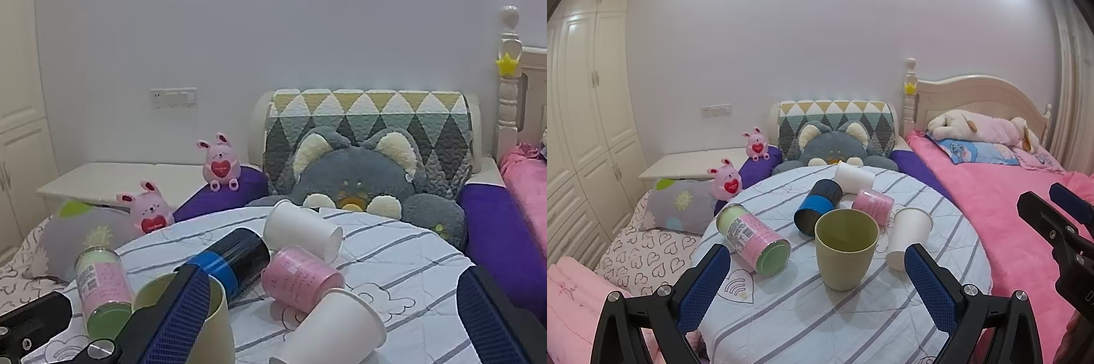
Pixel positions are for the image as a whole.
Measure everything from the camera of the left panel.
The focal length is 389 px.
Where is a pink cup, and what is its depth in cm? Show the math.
Position in the image: (302, 279)
Edge pixels: (285, 307), (317, 257)
Span in pixels = √((317 - 285)² + (307 - 257)²) = 59 px
True span ≈ 6.4 cm
Distance from the camera = focal length · true span / span in pixels = 389 · 6.4 / 59 = 42.2 cm
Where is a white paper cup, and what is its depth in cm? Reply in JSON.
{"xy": [329, 343], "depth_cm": 29.2}
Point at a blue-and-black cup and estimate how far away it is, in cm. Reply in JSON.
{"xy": [230, 262], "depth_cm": 41.3}
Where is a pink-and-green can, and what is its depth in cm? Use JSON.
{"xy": [104, 288], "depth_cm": 33.7}
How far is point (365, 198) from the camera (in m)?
1.04
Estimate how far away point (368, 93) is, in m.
1.27
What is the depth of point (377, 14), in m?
1.22
